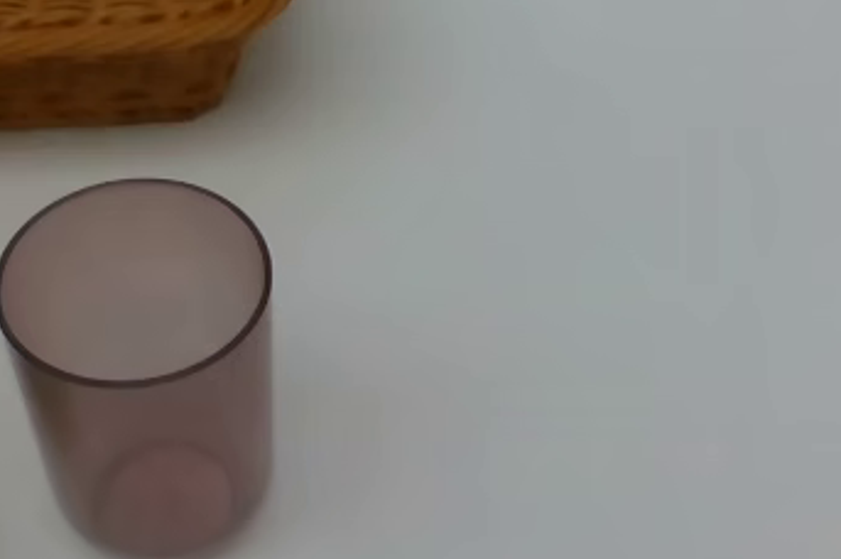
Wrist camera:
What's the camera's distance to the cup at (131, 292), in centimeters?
40.8 centimeters
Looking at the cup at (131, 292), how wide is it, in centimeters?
6.7 centimeters
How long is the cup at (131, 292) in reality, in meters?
0.106 meters
